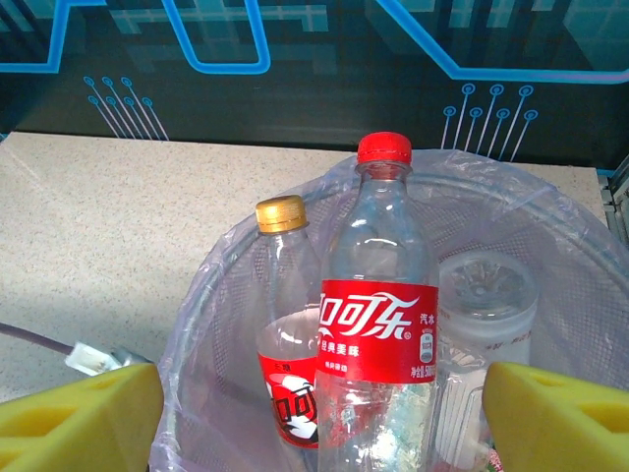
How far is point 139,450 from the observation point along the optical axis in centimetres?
8.3

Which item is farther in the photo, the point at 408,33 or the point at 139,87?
the point at 139,87

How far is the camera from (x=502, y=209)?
239 millimetres

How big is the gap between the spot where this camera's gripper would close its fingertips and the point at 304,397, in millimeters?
153

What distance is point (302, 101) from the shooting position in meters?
0.596

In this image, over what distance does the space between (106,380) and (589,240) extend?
241 millimetres

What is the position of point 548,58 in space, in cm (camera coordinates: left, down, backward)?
(-28.5, -22.2, -46.6)

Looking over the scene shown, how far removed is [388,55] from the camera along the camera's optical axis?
505 millimetres

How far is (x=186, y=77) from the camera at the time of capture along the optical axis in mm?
600

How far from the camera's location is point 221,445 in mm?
218

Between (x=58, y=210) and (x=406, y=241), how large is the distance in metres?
0.686

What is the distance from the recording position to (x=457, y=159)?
0.819ft

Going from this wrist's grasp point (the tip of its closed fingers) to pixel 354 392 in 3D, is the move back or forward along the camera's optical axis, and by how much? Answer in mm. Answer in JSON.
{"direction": "forward", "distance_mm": 92}

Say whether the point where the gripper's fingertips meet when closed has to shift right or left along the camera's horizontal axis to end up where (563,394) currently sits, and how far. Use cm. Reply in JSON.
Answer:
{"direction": "right", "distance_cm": 4.5}

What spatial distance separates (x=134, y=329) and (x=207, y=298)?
1.196ft

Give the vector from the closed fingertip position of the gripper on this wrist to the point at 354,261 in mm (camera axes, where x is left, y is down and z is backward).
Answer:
(-18, -24, -104)

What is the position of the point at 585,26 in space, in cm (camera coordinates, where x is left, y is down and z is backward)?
(-30.3, -24.1, -42.9)

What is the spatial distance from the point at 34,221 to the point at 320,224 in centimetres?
63.4

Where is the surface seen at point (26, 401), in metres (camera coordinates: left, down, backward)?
(0.054, 0.030, -0.070)

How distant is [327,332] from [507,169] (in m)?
0.151

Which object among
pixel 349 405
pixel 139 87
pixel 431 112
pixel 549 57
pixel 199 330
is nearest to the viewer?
pixel 349 405

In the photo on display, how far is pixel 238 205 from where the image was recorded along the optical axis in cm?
62.5

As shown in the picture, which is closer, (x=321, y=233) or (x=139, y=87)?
(x=321, y=233)

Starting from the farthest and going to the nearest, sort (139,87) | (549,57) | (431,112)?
(139,87) → (431,112) → (549,57)

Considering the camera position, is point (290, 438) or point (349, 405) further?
point (290, 438)

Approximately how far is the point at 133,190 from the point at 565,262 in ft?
2.146

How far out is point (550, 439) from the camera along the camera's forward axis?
2.69 inches
